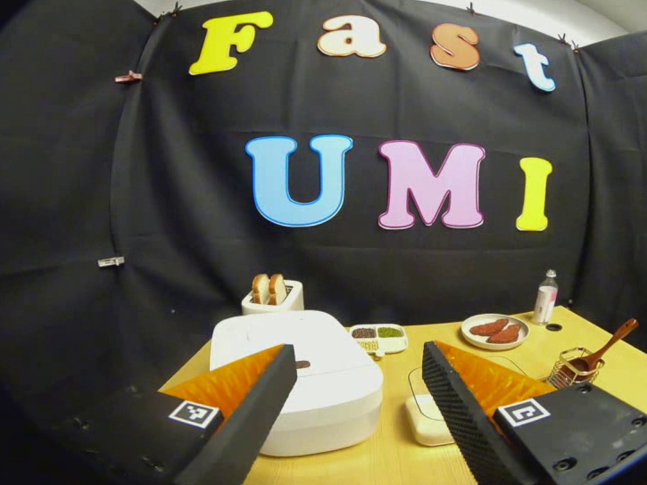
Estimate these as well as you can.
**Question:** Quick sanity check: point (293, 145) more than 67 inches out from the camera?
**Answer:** no

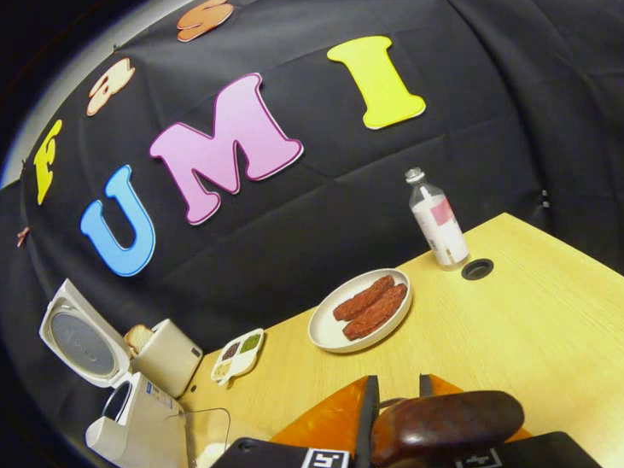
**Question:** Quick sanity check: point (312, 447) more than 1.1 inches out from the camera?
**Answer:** yes

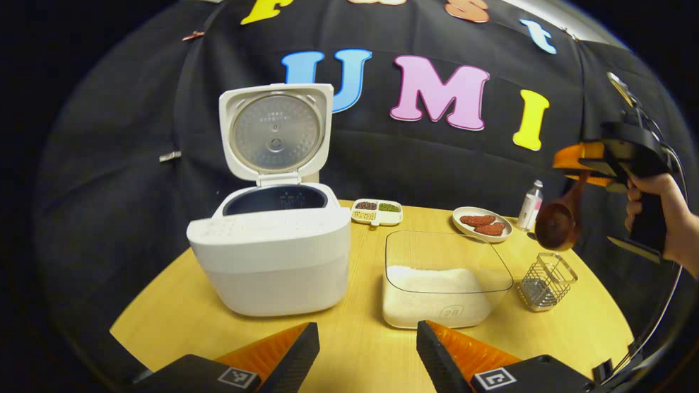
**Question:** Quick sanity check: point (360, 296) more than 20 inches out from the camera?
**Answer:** no

